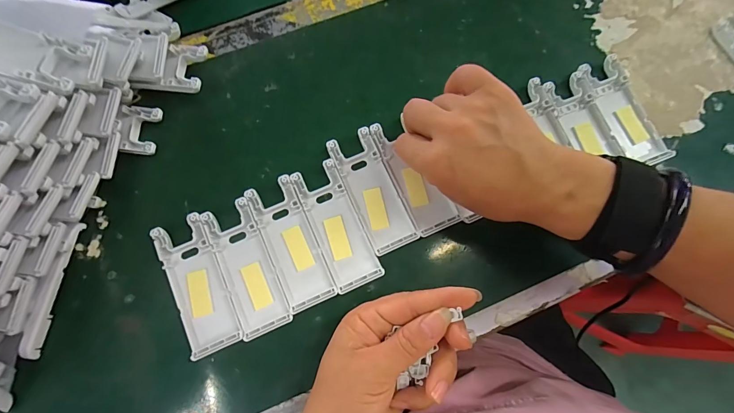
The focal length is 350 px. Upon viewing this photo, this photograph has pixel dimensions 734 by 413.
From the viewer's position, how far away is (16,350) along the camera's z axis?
0.257 meters

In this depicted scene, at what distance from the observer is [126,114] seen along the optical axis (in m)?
0.296

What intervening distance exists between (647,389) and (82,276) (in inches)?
56.89

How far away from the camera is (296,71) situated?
32.0cm

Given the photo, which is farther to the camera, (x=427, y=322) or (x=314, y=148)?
(x=314, y=148)

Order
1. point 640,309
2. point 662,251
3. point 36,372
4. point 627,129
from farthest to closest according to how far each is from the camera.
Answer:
point 640,309
point 627,129
point 36,372
point 662,251

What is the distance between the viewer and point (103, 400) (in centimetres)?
26.0

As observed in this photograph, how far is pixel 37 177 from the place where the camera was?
228 mm

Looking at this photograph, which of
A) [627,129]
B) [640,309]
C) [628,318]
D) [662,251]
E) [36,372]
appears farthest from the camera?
[628,318]

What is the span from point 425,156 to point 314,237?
115 mm

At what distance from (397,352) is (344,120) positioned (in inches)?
7.84

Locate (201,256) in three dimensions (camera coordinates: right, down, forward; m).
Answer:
(-0.134, 0.041, 0.281)

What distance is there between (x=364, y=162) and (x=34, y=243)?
0.250 metres

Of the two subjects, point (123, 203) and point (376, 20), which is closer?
point (123, 203)

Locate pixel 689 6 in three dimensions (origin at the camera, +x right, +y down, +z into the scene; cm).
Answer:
(32.7, -20.3, 35.2)

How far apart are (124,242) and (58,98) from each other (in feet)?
0.381

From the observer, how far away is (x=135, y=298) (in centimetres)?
27.8

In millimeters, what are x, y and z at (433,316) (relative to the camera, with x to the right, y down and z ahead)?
(43, 70, 219)

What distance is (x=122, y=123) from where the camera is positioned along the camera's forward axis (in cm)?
29.0

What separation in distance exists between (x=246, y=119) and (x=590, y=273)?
32.4cm

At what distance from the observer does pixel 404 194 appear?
11.57 inches

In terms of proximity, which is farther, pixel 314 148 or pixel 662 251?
pixel 314 148

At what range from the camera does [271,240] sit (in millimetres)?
284
